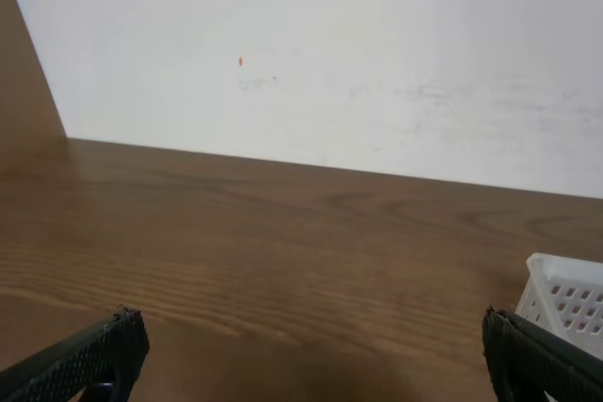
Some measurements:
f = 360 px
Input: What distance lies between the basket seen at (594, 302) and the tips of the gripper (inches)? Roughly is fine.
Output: 15 inches
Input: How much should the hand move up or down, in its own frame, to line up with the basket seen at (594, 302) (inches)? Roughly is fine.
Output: down 7 inches
